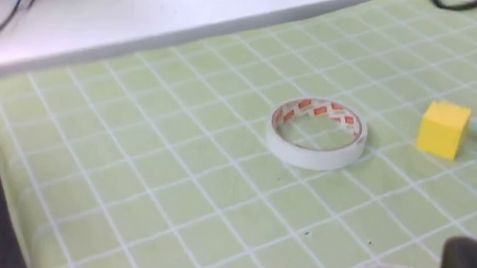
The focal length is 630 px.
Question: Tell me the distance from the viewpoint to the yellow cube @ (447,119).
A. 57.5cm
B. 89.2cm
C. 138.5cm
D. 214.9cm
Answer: A.

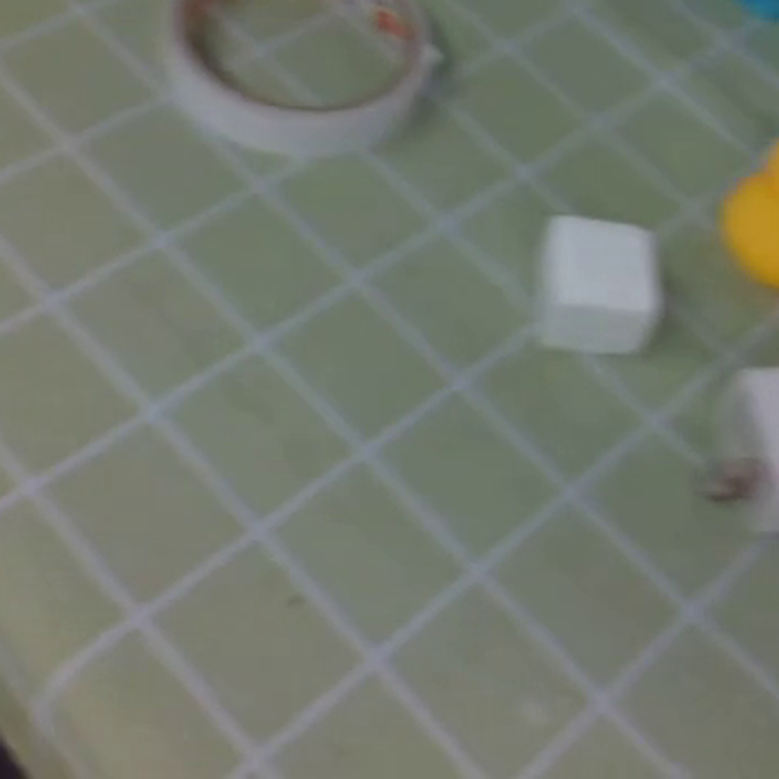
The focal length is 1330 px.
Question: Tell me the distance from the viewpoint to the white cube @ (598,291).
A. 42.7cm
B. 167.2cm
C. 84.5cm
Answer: A.

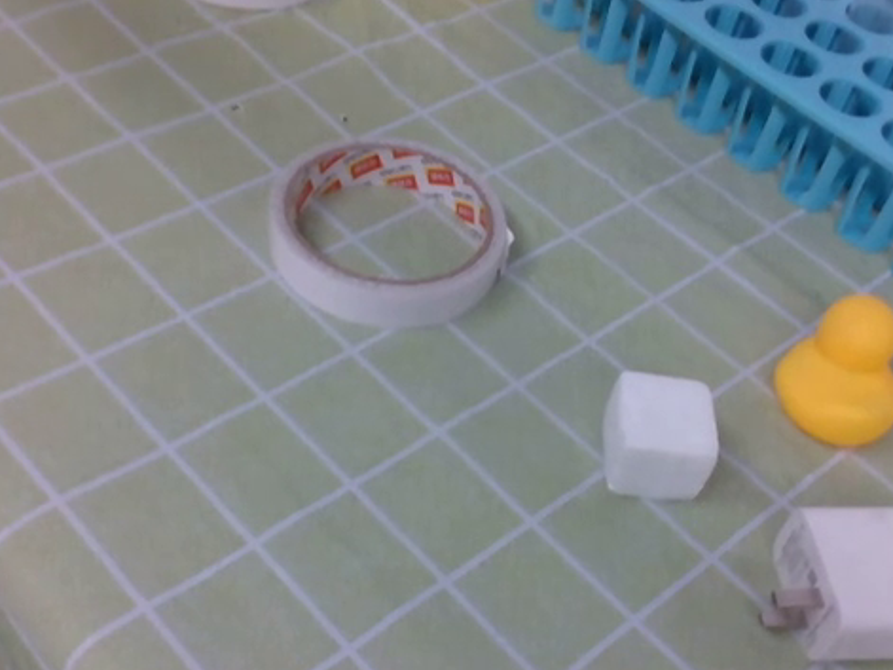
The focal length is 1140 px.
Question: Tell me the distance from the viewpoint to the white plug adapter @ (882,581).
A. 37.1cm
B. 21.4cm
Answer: A.

